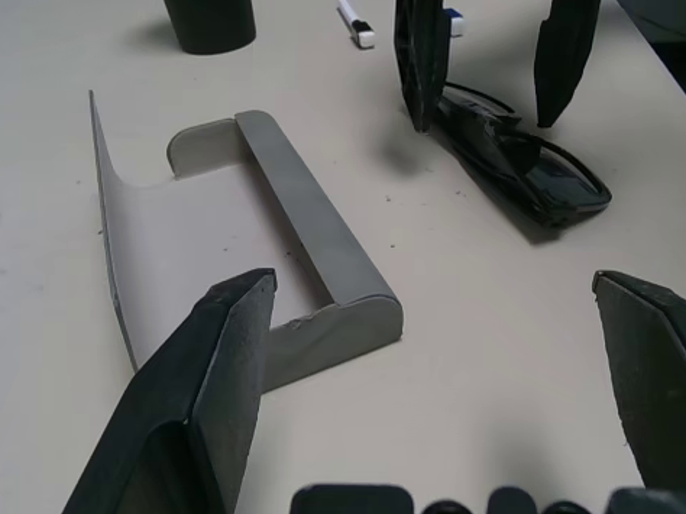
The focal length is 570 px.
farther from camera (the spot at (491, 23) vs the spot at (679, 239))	The spot at (491, 23)
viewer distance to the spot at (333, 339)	0.19 m
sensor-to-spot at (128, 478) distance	0.07 m
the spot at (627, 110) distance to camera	0.31 m
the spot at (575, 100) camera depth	0.33 m
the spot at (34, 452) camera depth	0.19 m
